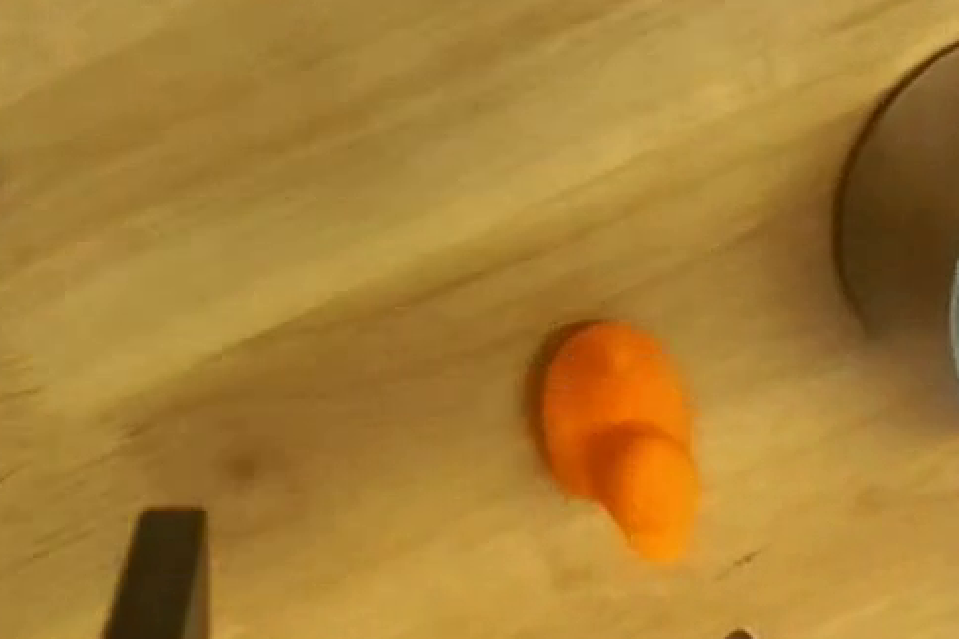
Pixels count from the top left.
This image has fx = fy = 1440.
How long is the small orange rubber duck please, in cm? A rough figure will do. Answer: about 5 centimetres
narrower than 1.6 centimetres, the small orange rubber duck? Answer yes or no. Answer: no
